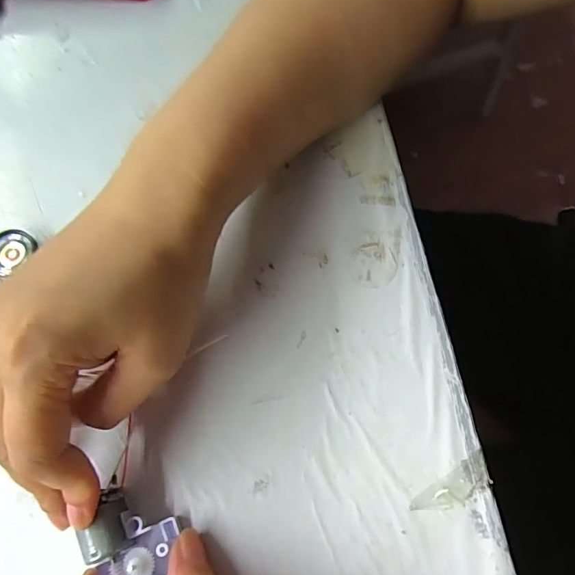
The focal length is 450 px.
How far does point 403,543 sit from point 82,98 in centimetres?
30.2

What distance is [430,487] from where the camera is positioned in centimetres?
18.6

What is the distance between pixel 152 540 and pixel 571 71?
3.938 ft

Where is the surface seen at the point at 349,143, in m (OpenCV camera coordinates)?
(0.035, -0.078, 0.256)

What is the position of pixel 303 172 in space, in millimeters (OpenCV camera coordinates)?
(10, -62, 256)

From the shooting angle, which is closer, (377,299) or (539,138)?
(377,299)

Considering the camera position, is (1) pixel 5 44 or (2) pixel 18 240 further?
(1) pixel 5 44

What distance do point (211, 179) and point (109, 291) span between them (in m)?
0.059

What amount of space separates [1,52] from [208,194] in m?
0.221

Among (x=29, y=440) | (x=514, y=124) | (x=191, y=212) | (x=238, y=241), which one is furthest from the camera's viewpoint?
(x=514, y=124)

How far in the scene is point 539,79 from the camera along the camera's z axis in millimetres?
990

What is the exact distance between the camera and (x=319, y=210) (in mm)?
247

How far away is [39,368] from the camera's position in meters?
0.155

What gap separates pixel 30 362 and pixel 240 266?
0.109m

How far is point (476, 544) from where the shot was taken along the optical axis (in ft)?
0.574

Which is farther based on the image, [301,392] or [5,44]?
[5,44]

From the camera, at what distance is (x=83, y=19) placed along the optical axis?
0.312 m

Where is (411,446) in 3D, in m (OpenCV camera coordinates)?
(0.056, 0.071, 0.192)

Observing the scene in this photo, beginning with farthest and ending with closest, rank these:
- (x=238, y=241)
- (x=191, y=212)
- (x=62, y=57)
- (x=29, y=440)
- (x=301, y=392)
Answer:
1. (x=62, y=57)
2. (x=238, y=241)
3. (x=301, y=392)
4. (x=191, y=212)
5. (x=29, y=440)

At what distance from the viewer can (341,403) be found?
0.206 meters

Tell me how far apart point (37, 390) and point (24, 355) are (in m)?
0.012

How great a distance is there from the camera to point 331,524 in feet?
0.615

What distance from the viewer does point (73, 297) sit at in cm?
16.1
